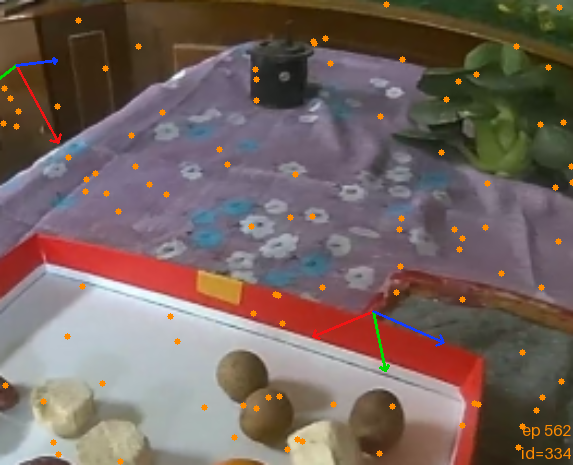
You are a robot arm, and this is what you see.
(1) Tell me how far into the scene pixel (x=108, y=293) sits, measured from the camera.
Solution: 289 millimeters
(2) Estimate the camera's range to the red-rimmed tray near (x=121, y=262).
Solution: 286 millimeters
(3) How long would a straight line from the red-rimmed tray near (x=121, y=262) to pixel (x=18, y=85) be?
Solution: 1402 millimeters
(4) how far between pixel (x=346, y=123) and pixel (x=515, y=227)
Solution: 201 millimeters
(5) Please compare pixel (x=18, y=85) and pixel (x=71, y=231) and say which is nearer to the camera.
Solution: pixel (x=71, y=231)
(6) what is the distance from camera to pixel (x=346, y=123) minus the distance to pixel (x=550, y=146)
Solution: 115 millimeters
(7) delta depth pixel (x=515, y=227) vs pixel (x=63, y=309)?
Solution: 111 millimeters
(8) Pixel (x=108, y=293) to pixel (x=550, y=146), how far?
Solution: 355 millimeters
